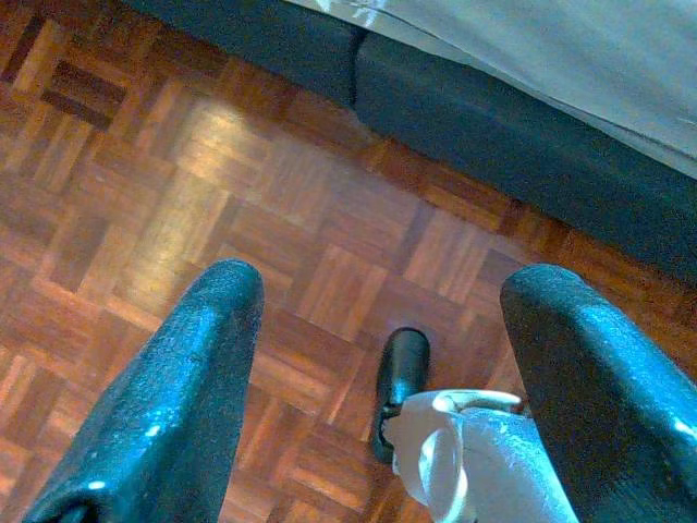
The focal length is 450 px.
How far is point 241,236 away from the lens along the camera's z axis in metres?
0.690

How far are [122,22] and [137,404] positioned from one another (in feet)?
2.776

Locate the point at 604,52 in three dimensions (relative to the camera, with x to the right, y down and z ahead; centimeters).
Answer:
(19.3, -15.8, 33.1)

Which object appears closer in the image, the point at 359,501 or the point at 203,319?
the point at 203,319

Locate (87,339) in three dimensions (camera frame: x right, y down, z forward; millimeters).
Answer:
(-418, 126, 691)

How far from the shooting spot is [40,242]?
703 millimetres

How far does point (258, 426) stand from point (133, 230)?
14.55 inches

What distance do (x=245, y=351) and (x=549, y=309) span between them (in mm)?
59

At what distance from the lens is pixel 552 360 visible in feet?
0.270

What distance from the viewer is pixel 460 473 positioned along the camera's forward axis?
29.0cm

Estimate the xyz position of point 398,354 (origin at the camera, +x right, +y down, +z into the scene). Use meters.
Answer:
(0.069, 0.140, 0.651)

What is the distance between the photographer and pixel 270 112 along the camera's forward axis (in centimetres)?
69.5

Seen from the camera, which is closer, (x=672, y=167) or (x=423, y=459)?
(x=423, y=459)

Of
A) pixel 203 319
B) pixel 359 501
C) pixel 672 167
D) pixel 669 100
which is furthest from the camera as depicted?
pixel 359 501

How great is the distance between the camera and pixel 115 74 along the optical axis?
2.334 ft

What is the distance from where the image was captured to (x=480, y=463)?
0.835 ft

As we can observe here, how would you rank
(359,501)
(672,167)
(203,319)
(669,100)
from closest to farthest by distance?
(203,319) < (669,100) < (672,167) < (359,501)

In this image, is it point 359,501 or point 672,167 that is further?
point 359,501

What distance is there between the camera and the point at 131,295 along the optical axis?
69.5 cm

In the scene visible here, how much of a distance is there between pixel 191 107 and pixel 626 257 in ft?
2.387

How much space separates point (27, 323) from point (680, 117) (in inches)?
34.85

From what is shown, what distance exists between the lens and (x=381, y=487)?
67.5cm

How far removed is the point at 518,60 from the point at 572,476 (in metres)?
0.379
